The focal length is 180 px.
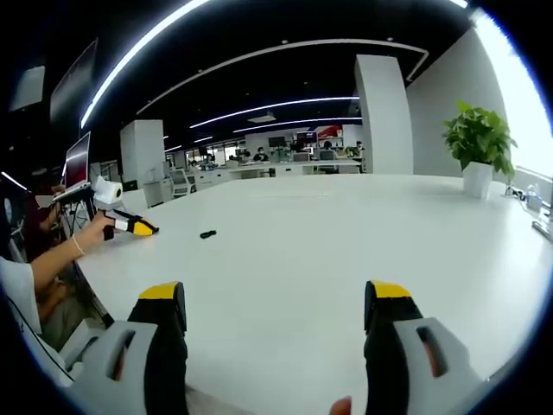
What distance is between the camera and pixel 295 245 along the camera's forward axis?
0.288 metres

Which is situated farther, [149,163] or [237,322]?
[149,163]

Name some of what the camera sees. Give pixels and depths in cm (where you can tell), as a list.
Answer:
- paper roll (107, 189)
- laptop (77, 162)
- table (346, 252): 24.8 cm
- plant (477, 143)

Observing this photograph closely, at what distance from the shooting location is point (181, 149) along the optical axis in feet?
17.268

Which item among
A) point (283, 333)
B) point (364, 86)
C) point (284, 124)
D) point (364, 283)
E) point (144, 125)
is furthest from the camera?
point (284, 124)

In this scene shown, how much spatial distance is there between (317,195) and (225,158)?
513.5 centimetres

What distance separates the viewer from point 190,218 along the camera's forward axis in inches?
18.58

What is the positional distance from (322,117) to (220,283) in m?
5.660

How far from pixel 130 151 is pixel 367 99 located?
5.465 m

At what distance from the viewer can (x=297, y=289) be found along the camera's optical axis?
189 mm

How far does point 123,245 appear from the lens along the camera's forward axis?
1.024 ft

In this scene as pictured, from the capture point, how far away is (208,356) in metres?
0.106

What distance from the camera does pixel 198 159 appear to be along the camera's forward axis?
5.218 metres

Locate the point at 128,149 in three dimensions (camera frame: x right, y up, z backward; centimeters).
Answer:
(-400.8, 159.4, -359.6)

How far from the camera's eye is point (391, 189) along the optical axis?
57.1 cm

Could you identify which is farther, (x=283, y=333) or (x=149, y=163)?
(x=149, y=163)

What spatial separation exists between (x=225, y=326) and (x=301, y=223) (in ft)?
0.856

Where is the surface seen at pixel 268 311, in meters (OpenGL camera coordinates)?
(-0.007, -0.104, -0.163)
